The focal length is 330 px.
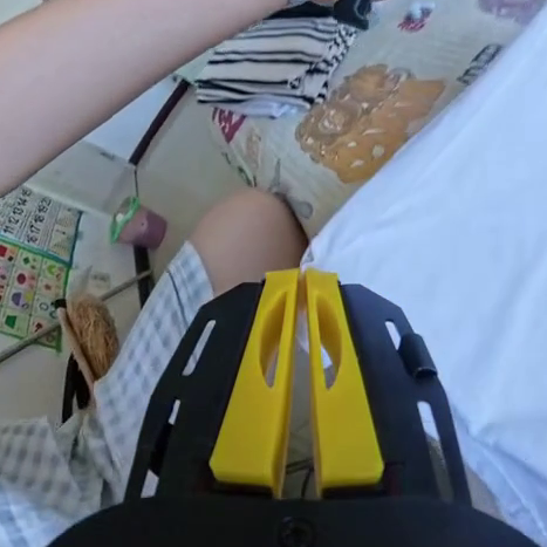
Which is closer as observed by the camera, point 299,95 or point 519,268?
point 519,268

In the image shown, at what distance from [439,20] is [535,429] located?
1.405 ft

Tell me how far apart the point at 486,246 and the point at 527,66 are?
0.586 feet

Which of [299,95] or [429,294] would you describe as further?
[299,95]

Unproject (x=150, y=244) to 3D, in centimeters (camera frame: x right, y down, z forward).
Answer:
(-61.6, -14.8, 159.4)

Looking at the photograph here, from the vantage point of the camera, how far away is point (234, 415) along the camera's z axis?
0.07 m

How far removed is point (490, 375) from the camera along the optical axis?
178mm

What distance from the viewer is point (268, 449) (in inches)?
2.45

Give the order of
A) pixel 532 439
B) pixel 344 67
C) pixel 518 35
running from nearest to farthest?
pixel 532 439, pixel 518 35, pixel 344 67

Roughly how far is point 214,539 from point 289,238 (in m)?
0.33

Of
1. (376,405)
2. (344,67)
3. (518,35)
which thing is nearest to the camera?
(376,405)

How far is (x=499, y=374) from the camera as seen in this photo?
174mm

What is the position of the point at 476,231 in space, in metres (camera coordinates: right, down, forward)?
(0.142, -0.031, 0.204)

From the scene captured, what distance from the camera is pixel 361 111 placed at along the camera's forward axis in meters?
0.34

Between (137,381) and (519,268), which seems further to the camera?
(137,381)

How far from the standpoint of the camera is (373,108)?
1.069ft

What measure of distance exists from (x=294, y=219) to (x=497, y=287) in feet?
0.75

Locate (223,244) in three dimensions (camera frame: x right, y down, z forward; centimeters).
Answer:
(-5.1, -3.0, 32.9)

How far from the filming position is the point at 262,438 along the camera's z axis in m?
0.06

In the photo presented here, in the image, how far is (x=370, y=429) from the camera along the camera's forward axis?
0.06 metres

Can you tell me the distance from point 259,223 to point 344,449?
0.994 ft

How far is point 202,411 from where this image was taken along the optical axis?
7.1 centimetres

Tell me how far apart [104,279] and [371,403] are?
149.6cm
